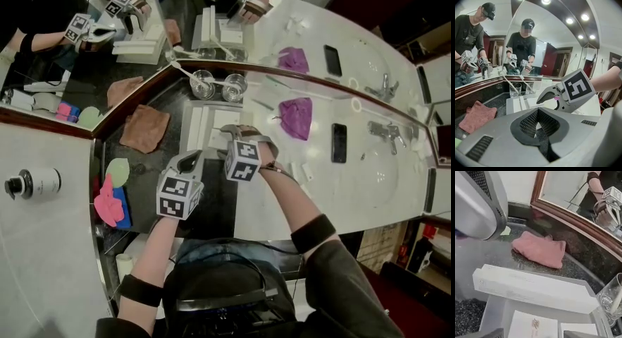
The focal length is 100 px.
Pixel 531,319 lies at roughly 11 centimetres from the camera.
Checking the flat white toiletry packet located at 527,337 against pixel 459,286, the one with less depth is the flat white toiletry packet located at 527,337.
Relative to the camera, pixel 605,251 sits at a depth of 27 centimetres.
The camera is separated from pixel 586,329 by 12 centimetres.
From where the picture was taken, the white tray located at 493,306 is about 12 centimetres away.
